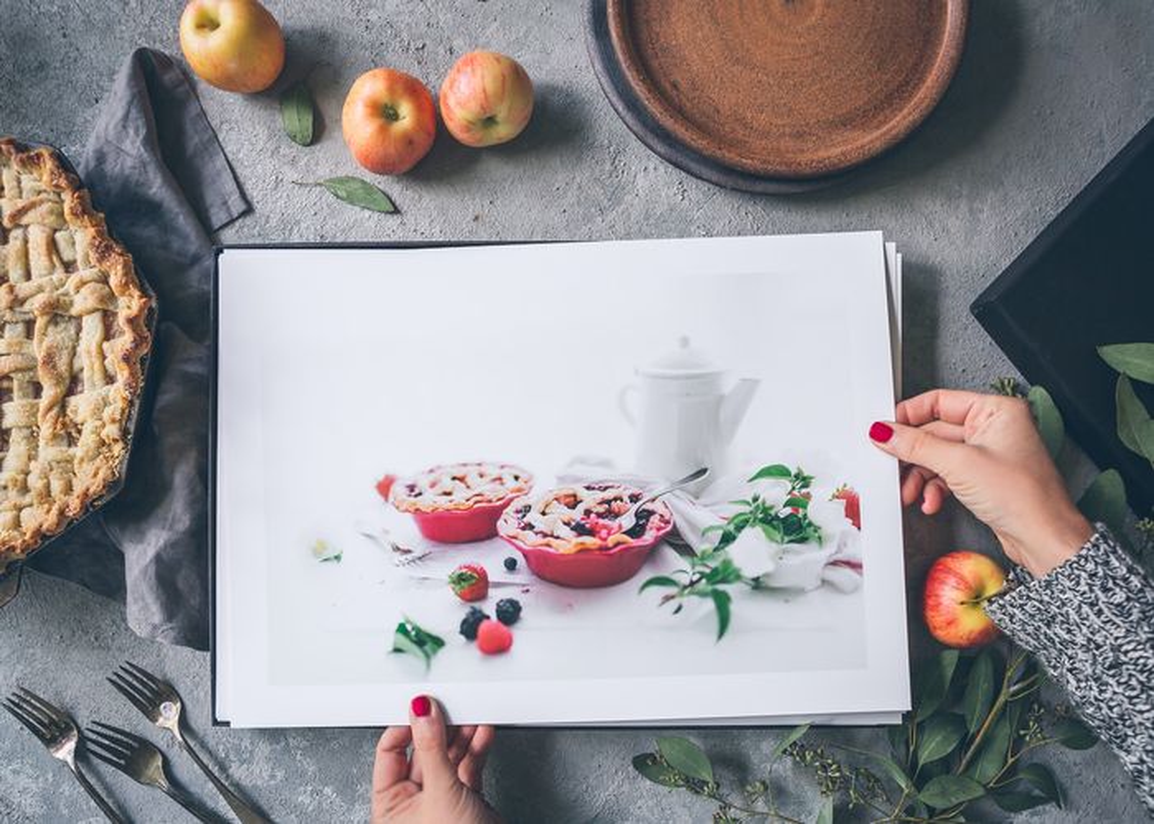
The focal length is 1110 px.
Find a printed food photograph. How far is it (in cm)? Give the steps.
Position in the image: (554, 468)
Endpoints: (223, 473), (876, 468)
Size in the image = sqrt((876 - 223)**2 + (473 - 468)**2) = 653 px
Real size ~ 41.8 cm
Depth = focal length * real size / size in the image = 1110 * 41.8 / 653 = 71.1 cm
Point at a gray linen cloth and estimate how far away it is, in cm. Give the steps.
Position in the image: (170, 435)
Endpoints: (155, 638), (165, 55)
Size in the image = sqrt((165 - 155)**2 + (638 - 55)**2) = 583 px
Real size ~ 37.6 cm
Depth = focal length * real size / size in the image = 1110 * 37.6 / 583 = 71.6 cm
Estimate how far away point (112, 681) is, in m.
0.715
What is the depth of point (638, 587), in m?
0.704
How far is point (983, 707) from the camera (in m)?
0.686
